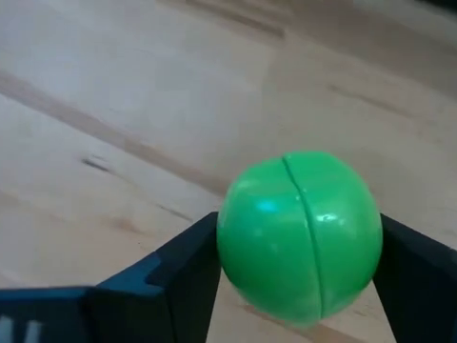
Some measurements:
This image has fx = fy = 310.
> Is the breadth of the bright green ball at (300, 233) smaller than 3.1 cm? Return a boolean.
false
